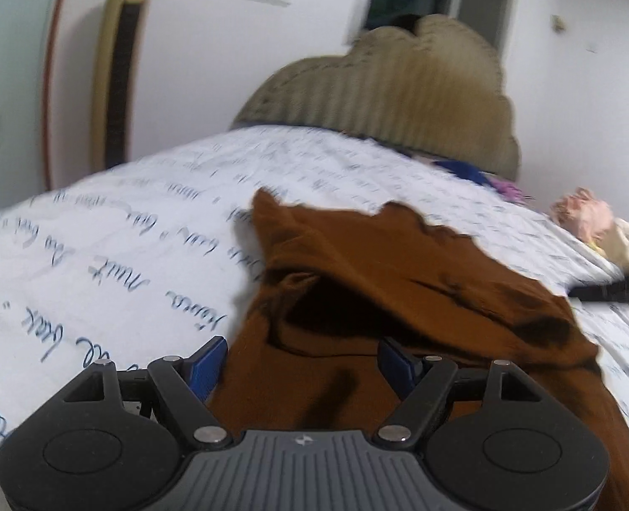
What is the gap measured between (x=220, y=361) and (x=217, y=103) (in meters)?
1.117

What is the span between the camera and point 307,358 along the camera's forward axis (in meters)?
0.165

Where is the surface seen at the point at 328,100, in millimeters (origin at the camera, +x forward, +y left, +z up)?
(1160, -59, 621)

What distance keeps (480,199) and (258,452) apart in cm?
75.4

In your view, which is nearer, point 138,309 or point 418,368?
point 418,368

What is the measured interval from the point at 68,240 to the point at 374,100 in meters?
1.331

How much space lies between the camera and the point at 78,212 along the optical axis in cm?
21.6

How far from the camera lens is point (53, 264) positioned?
0.543 ft

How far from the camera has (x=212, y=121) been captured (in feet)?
3.442

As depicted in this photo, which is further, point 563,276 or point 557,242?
point 557,242

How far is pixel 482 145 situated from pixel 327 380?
2.057 m

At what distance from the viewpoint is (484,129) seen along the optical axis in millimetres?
1661

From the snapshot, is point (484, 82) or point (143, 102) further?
point (484, 82)

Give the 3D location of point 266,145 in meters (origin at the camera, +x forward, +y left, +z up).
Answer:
(0.574, 0.090, 0.211)

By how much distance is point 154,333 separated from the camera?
0.543 ft

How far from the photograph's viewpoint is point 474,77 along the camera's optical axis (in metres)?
1.399

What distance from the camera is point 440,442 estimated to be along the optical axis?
0.054 m

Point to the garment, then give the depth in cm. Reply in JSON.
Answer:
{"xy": [391, 281], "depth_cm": 24.6}
